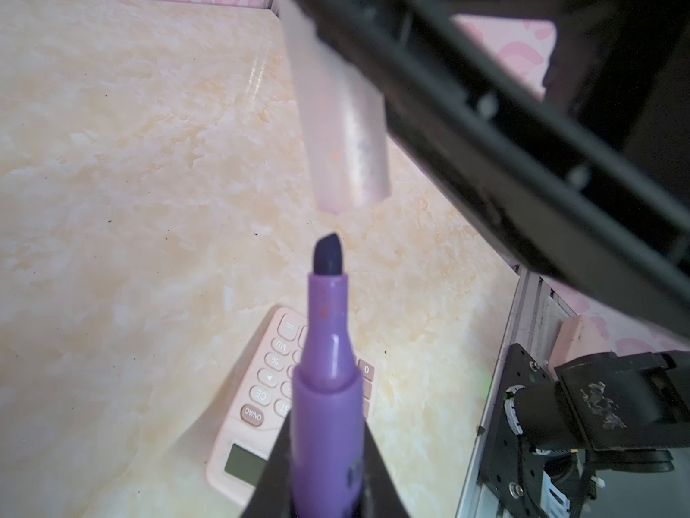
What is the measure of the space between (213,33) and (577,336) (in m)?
0.75

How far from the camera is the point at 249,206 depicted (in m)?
0.33

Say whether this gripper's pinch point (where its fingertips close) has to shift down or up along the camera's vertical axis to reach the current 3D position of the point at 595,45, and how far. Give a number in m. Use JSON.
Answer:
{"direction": "up", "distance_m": 0.093}

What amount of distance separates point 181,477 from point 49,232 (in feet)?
0.67

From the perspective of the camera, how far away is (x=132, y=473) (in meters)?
0.18

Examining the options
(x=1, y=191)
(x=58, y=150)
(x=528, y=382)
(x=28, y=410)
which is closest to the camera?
(x=28, y=410)

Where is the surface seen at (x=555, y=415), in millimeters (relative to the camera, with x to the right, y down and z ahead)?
(214, 150, 315)

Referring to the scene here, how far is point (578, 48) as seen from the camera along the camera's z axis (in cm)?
7.0

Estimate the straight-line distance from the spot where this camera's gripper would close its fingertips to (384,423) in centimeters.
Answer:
22.0

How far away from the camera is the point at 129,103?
1.014 ft

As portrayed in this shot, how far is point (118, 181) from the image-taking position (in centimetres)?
26.1

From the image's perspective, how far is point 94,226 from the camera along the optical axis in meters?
0.23

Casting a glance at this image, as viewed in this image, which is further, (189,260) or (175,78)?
(175,78)

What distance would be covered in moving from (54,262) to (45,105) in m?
0.17

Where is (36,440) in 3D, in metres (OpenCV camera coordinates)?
(-0.187, 0.103, 0.162)

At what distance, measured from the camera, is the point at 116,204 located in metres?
0.25

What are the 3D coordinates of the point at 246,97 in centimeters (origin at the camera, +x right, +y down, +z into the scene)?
(-14.6, -22.2, 41.7)

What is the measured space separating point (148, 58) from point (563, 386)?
23.47 inches

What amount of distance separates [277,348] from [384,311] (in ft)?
0.50

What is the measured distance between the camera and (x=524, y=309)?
51.2 centimetres

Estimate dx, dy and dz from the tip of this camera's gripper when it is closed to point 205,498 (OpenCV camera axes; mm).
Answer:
(-87, 102, 97)

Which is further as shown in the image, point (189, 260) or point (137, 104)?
point (137, 104)

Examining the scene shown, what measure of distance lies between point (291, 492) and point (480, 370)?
1.274 feet

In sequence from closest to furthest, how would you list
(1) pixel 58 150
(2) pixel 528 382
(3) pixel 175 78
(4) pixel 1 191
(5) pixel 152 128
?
(4) pixel 1 191 < (1) pixel 58 150 < (5) pixel 152 128 < (3) pixel 175 78 < (2) pixel 528 382

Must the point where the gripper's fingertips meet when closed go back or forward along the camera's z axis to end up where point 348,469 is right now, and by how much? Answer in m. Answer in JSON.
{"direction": "back", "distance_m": 0.037}

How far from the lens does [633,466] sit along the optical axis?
258mm
